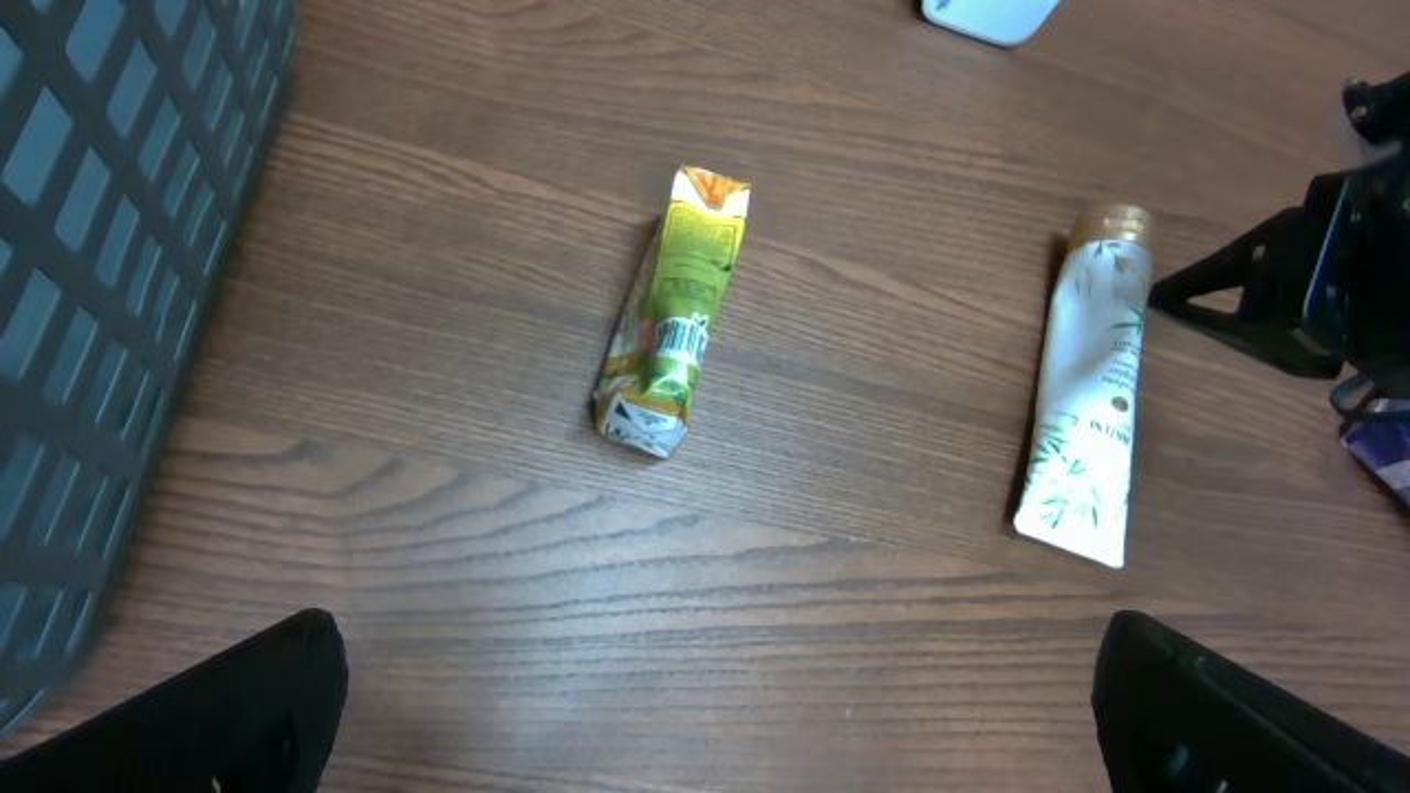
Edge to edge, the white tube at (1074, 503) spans 0.051 metres.
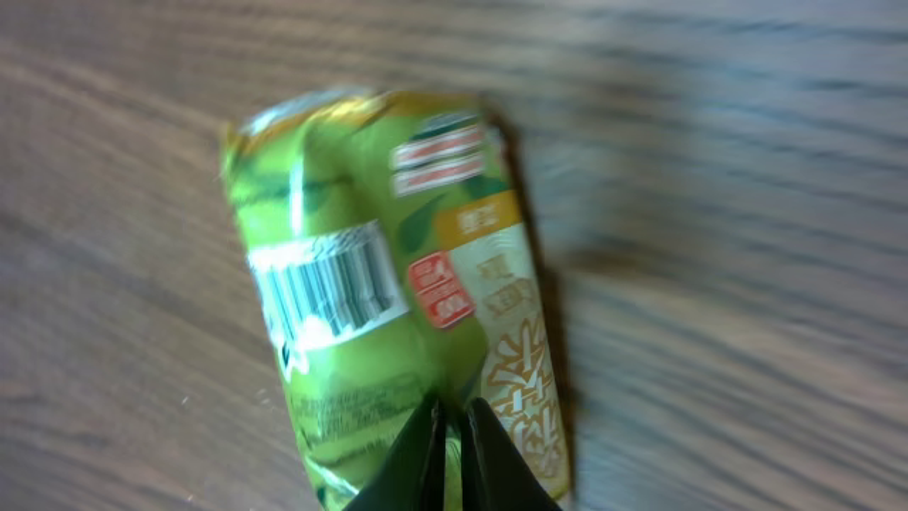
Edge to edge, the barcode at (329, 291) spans 0.018 metres.
